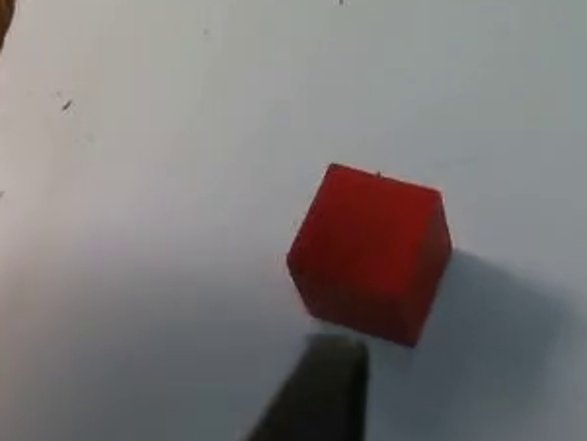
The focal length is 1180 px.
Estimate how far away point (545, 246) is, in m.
0.515
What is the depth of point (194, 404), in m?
0.495
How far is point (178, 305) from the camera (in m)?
0.523
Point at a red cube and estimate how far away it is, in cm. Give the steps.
Position in the image: (369, 254)
Edge pixels: (345, 325), (394, 180)
Size in the image = √((394 - 345)² + (325 - 180)²) = 153 px
Actual size ≈ 6.4 cm
Distance from the camera = focal length × actual size / size in the image = 1180 × 6.4 / 153 = 49.4 cm
